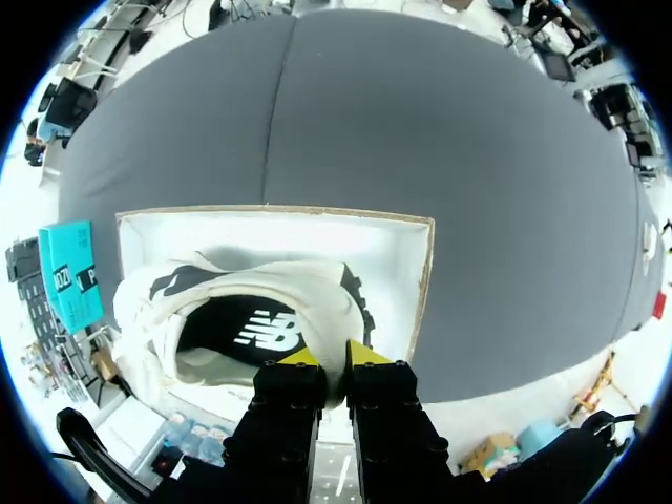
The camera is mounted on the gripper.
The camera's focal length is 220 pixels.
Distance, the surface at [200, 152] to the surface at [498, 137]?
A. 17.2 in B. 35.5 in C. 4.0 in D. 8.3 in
A.
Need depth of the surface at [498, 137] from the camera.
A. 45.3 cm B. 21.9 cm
B.
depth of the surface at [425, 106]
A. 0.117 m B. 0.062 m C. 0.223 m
C.
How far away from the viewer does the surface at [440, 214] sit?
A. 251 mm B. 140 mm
A.
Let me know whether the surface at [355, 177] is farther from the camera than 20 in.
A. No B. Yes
A.
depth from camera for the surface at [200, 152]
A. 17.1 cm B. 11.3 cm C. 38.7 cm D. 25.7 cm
D.
